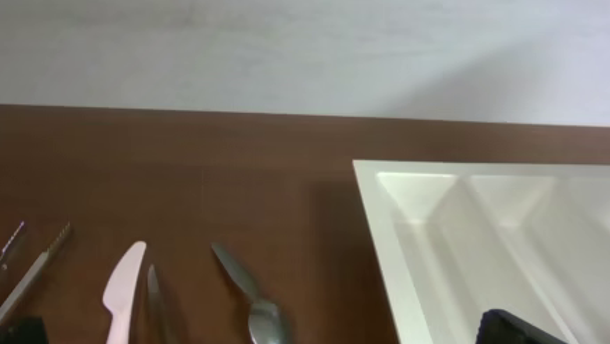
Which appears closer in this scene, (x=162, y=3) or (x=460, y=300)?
(x=460, y=300)

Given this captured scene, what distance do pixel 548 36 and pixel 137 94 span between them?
1.733 ft

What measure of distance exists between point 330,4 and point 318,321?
1.273 feet

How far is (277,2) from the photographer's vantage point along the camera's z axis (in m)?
0.549

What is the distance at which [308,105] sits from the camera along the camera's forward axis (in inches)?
24.18

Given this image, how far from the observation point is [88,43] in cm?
56.8

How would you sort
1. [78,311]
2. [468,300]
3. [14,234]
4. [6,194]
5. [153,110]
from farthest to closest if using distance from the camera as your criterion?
1. [153,110]
2. [6,194]
3. [14,234]
4. [468,300]
5. [78,311]

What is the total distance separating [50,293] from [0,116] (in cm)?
37.5

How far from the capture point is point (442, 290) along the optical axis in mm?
348

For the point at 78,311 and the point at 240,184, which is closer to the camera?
the point at 78,311

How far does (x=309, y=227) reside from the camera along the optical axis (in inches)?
16.01

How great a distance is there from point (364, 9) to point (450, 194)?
27.0cm

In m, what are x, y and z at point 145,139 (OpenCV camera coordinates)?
(-0.193, -0.039, 0.534)

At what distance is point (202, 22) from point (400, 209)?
33.9 cm

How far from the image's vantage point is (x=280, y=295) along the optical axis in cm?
33.3

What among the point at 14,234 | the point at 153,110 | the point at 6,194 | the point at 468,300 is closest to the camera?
the point at 468,300

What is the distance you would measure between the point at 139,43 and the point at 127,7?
0.046 m

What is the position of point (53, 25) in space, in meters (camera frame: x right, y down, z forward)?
(-0.324, -0.189, 0.556)

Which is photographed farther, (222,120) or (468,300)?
(222,120)

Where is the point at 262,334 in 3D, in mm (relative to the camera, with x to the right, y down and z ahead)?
(-27, 102, 281)

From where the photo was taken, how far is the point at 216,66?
1.923 feet

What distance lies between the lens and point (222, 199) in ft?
1.428

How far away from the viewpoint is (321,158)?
0.519 m
